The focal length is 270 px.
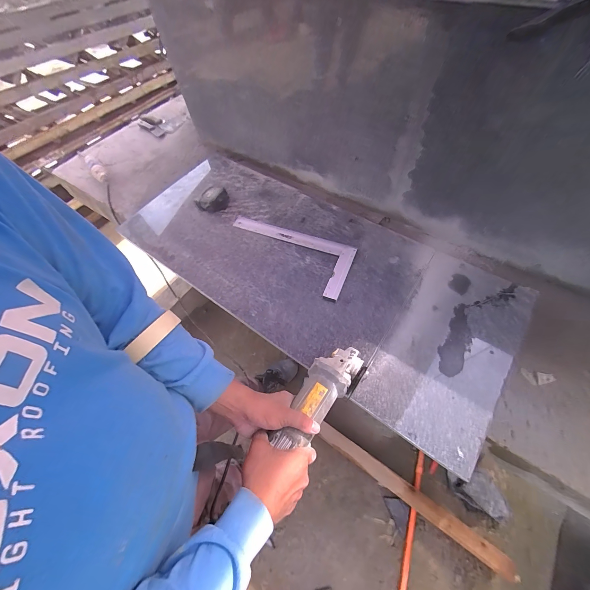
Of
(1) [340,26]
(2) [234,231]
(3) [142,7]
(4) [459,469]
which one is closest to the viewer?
(4) [459,469]

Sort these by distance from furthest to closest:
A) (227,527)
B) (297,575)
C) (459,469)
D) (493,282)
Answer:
(297,575) → (493,282) → (459,469) → (227,527)

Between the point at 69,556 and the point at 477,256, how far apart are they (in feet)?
2.850

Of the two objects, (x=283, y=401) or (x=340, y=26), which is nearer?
(x=283, y=401)

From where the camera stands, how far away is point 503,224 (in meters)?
0.648

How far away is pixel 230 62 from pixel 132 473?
985mm

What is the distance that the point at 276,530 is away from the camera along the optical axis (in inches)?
40.48

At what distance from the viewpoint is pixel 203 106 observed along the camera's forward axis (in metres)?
0.902

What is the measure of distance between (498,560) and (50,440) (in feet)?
4.389

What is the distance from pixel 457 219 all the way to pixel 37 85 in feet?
7.712

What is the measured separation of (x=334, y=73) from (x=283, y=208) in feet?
1.212

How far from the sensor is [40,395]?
0.188m

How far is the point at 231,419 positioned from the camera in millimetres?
400

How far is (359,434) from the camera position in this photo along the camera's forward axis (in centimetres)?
117.2

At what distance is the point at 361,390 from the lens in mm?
528

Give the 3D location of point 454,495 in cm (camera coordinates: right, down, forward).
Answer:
(63.5, 79.8, 106.7)

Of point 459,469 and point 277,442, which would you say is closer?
point 277,442

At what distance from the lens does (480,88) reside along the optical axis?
500 mm

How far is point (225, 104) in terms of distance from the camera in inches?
32.01

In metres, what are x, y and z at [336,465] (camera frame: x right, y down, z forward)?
(0.168, 0.699, 1.100)

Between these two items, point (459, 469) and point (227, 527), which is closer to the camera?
point (227, 527)

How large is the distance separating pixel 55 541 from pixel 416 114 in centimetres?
77.6

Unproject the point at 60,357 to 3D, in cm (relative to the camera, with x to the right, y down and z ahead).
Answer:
(-17.7, 4.7, 20.2)
